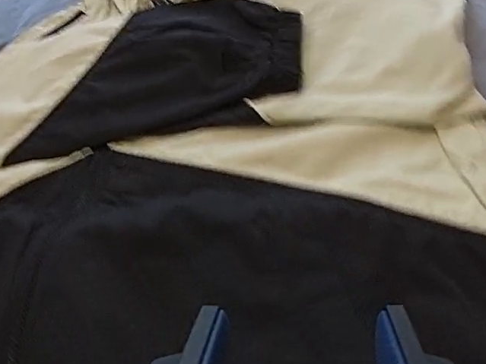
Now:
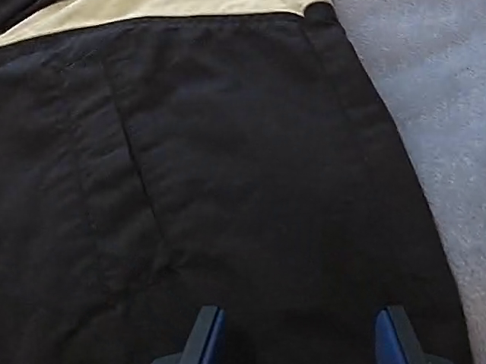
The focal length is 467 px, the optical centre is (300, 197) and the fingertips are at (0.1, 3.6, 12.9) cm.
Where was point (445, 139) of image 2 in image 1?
out of view
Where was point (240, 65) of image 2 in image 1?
[470, 287]
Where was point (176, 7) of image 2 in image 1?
[389, 196]
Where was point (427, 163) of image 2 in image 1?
out of view
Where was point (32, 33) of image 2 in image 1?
[212, 163]
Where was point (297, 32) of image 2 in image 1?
out of view
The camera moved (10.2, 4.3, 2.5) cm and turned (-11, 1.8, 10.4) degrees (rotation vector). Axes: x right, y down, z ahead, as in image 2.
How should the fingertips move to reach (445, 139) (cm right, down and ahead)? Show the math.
In image 1: out of view, so can't triangulate
Estimated depth ~ 15.8 cm
Right of the camera ~ 5.1 cm
Down from the camera ~ -2.0 cm
Offset = (right, down, depth) - fingertips = (5.1, -2.0, 15.8) - (0.1, 3.6, 12.9) = (5.0, -5.6, 2.9) cm
Is that point where the fingertips would close? no
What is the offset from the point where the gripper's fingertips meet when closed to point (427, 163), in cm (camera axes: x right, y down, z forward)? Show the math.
In image 1: out of view, so can't triangulate
Estimated depth ~ 15.3 cm
Right of the camera = (x - centre x) * depth / focal length = (427 - 300) * 15.3 / 467 = 4.2 cm
Down from the camera = (y - centre y) * depth / focal length = (163 - 197) * 15.3 / 467 = -1.1 cm
Offset = (right, down, depth) - fingertips = (4.2, -1.1, 15.3) - (0.1, 3.6, 12.9) = (4.1, -4.7, 2.4) cm
Is that point where the fingertips would close? no
